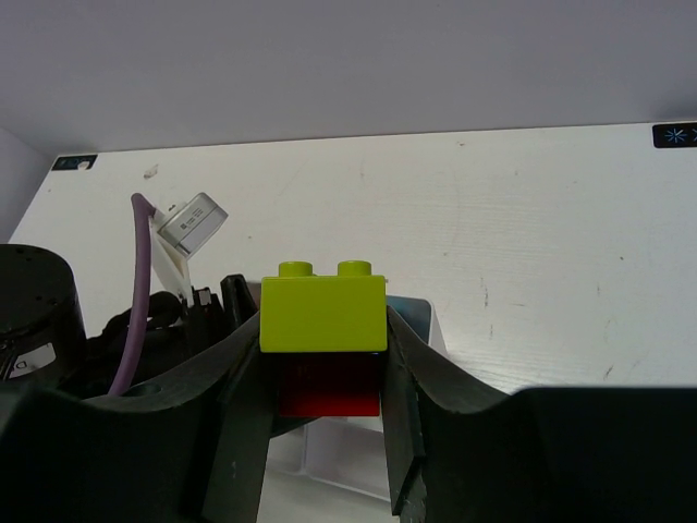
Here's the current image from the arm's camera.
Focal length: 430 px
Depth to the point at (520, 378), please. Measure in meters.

Close to 0.402 m.

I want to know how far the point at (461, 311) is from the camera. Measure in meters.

0.448 m from the camera.

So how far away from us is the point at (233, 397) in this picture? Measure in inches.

3.3 in, roughly.

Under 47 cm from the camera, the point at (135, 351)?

Yep

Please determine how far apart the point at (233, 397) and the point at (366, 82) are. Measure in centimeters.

Looks like 49.8 cm.

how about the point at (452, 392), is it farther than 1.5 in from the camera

Yep

